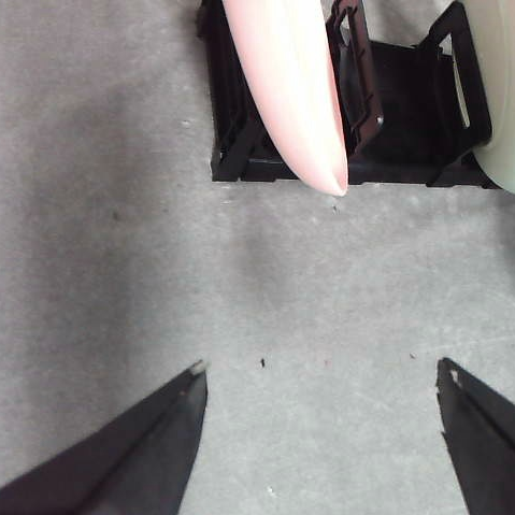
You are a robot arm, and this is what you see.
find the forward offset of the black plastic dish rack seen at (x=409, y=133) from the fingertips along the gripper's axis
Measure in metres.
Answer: 0.290 metres
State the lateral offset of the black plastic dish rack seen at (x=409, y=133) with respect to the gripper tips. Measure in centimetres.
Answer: right: 6.7 centimetres
